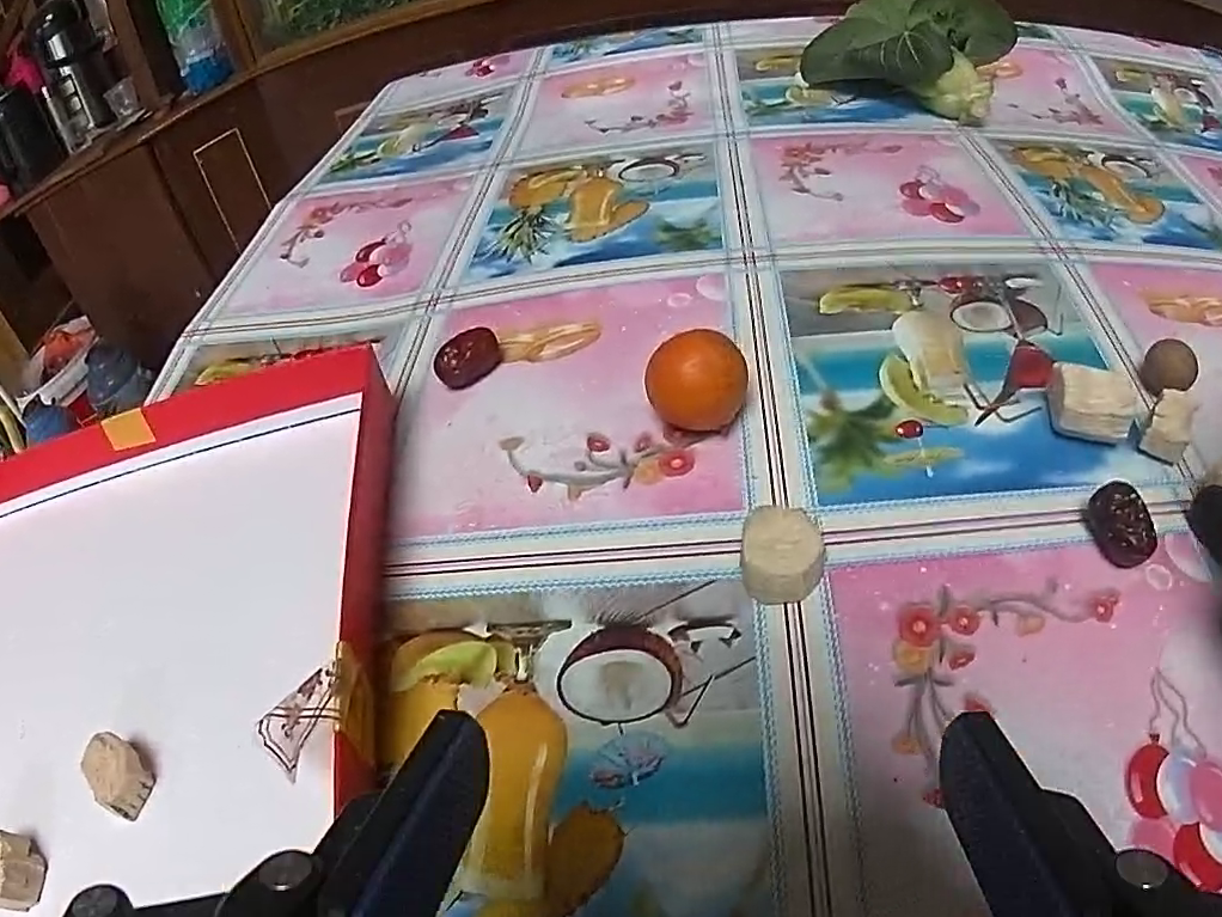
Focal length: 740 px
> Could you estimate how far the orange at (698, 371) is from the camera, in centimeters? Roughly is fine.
23 cm
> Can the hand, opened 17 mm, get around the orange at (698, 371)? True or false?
false
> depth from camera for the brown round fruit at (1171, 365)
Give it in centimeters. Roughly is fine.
23 cm
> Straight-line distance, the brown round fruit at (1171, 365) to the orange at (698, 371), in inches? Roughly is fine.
7 in
